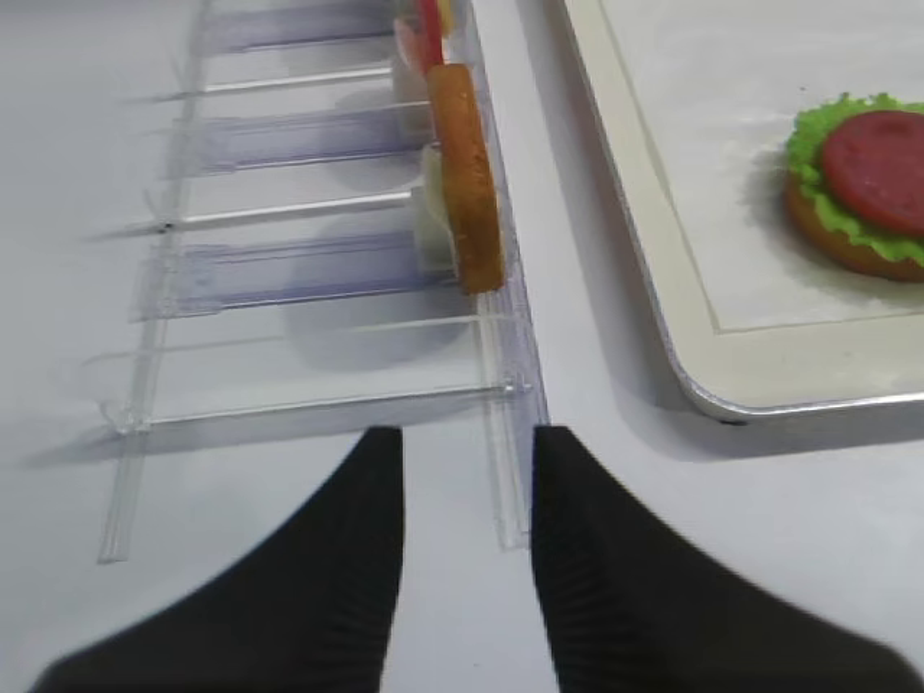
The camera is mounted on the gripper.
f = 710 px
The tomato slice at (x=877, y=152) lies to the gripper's right.
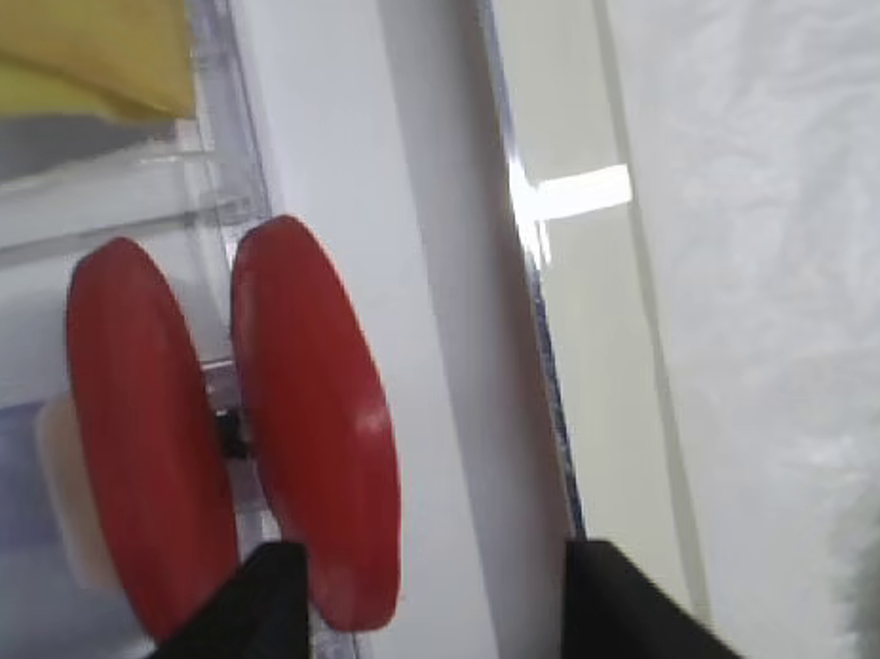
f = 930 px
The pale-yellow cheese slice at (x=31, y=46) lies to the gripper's left.
